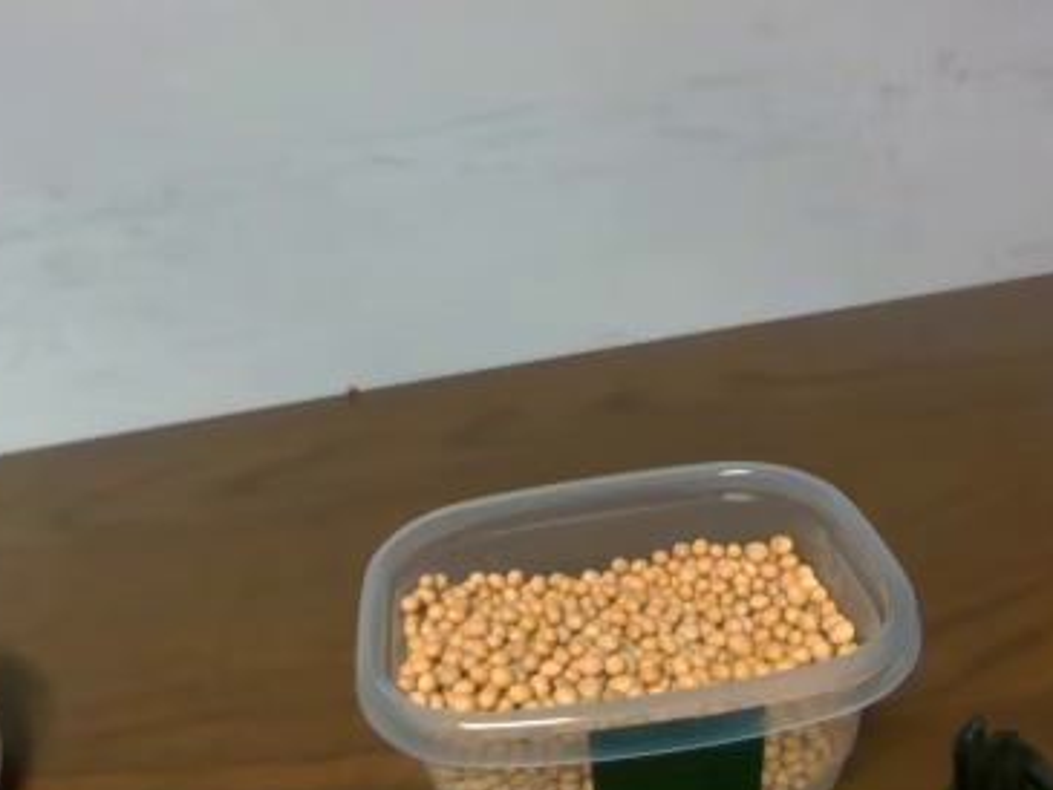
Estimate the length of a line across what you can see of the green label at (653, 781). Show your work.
Real size ~ 4.6 cm
Edge pixels: (595, 781), (760, 781)
Size in pixels = 760 - 595 = 165 px
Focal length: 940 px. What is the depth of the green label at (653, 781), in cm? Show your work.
Distance = focal length * real size / size in pixels = 940 * 4.6 / 165 = 26.2 cm
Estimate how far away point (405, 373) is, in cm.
61.8
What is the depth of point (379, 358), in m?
0.612
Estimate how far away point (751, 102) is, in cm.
54.3
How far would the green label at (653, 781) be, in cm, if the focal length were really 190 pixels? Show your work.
Distance = focal length * real size / size in pixels = 190 * 4.6 / 165 = 5.3 cm
